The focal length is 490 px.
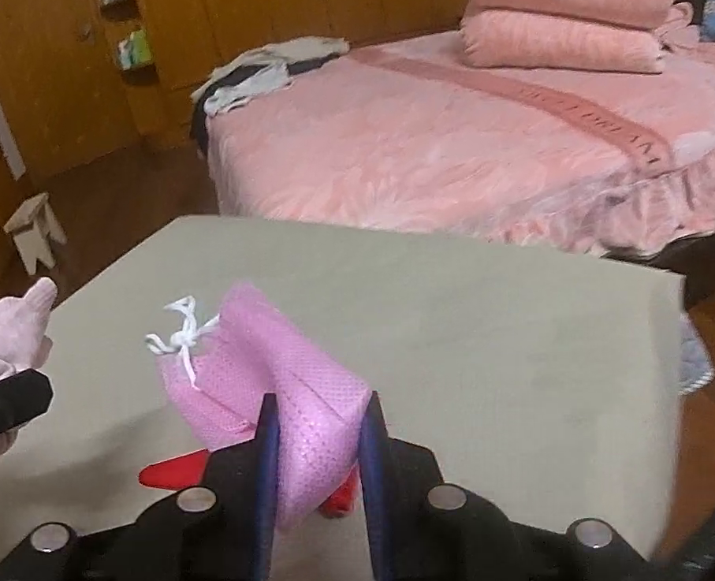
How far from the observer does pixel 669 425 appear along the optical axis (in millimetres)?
258

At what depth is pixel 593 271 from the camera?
0.380 metres

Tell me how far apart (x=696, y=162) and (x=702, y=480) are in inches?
23.18

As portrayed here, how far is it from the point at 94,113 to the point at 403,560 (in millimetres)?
3822

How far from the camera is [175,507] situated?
7.5 centimetres

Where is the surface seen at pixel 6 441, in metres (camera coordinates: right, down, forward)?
(-0.133, 0.059, 0.144)

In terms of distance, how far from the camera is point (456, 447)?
0.884 feet

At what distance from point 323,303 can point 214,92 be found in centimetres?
139.9

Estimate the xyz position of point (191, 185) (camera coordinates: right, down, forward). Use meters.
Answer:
(-0.830, -0.528, 2.295)

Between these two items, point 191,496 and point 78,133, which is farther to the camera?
point 78,133

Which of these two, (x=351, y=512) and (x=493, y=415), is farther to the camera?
(x=493, y=415)

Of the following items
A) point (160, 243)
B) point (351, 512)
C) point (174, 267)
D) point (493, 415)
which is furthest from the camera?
point (160, 243)

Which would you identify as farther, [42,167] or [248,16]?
[42,167]

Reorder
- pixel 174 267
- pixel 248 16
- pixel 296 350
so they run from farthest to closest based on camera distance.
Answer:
pixel 248 16
pixel 174 267
pixel 296 350

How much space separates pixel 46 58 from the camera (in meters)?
2.708

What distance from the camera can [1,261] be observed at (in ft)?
5.515

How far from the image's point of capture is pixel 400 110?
0.990 m

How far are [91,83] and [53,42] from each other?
0.455 meters

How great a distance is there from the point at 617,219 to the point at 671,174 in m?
0.166

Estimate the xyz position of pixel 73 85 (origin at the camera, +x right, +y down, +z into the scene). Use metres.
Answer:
(-2.064, -1.520, 2.894)

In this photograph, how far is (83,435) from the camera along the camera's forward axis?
31.5cm

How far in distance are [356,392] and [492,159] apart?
26.77 inches

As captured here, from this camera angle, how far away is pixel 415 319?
0.369 meters
